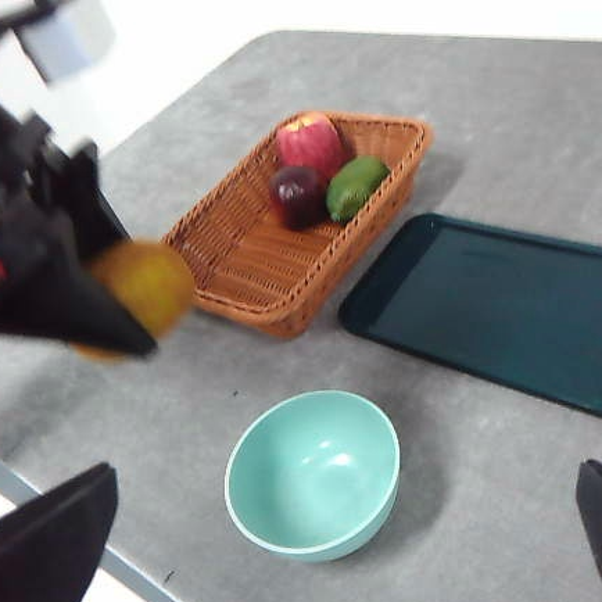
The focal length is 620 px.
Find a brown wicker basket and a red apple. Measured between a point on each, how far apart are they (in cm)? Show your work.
Brown wicker basket: at (267, 276), depth ≈ 62.4 cm
Red apple: at (310, 142), depth ≈ 65.4 cm
Gap across the image ≈ 14.9 cm
Depth gap = 65.4 - 62.4 = 3.0 cm
Total distance = √(gap across the image² + depth gap²) = √(14.9² + 3.0²) = 15.2 cm
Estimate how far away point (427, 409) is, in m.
0.487
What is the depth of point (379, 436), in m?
0.434
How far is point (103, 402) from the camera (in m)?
0.576
